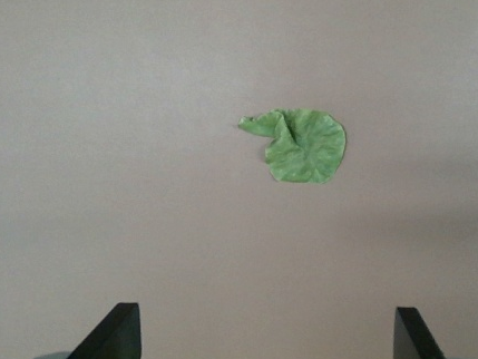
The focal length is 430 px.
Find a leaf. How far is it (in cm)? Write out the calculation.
Position in the image: (305, 152)
Edge pixels: (291, 109), (291, 181)
Apparent size = 181 − 109 = 72 px
Actual size ≈ 9.9 cm
Depth = focal length × actual size / apparent size = 430 × 9.9 / 72 = 59.1 cm
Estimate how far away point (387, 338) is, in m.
0.626
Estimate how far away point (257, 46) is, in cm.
59.1
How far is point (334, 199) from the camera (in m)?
0.609
